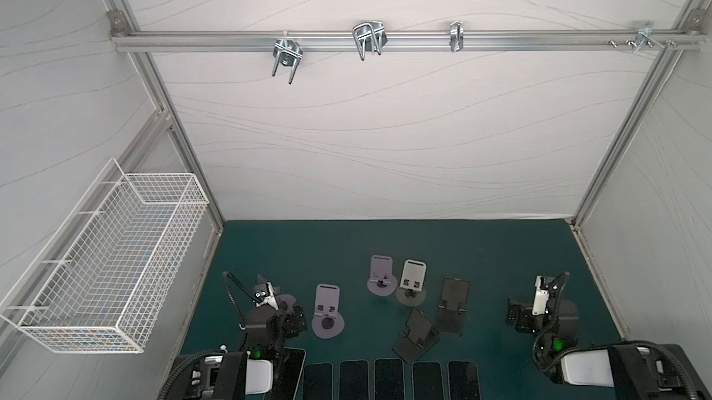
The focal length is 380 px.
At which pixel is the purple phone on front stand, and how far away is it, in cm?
(353, 389), 87.6 cm
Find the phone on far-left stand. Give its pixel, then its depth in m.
(389, 377), 0.900 m
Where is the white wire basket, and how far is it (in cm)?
(108, 280), 69.8 cm
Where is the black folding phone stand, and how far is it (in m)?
(420, 335), 0.893 m
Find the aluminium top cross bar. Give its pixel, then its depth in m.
(624, 39), 0.816 m
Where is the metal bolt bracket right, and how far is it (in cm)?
(645, 34), 78.2 cm
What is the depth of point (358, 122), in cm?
100.7
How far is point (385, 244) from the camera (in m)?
1.208
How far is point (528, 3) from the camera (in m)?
0.791
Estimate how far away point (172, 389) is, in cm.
45.8
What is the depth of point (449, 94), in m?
0.943
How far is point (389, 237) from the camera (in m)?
1.240
